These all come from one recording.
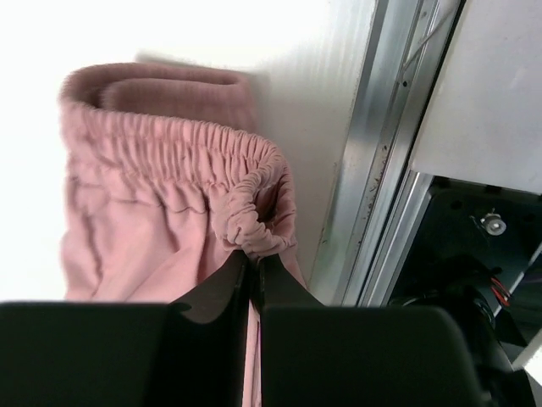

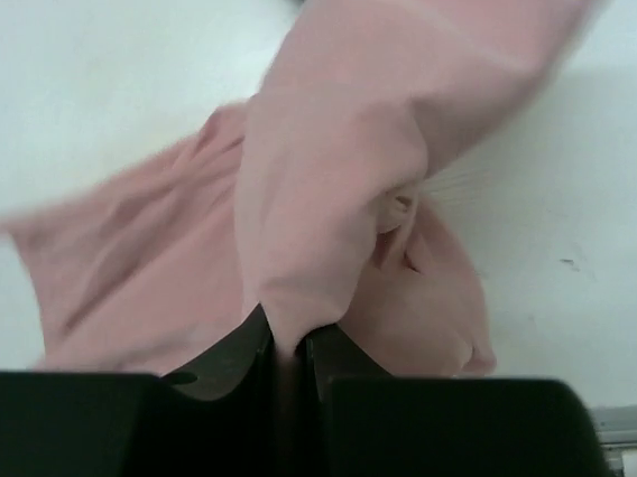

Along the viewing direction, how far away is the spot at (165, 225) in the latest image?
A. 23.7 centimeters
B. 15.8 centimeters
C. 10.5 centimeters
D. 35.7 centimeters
D.
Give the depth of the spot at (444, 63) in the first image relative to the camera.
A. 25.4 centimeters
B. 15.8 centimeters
B.
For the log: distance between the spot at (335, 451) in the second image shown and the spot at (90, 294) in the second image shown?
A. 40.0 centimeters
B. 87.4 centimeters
A.
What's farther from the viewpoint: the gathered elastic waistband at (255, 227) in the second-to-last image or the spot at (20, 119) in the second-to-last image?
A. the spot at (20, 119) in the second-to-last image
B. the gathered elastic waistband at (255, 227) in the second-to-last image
A.
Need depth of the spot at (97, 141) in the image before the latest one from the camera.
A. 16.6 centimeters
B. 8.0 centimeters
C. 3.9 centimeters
A.
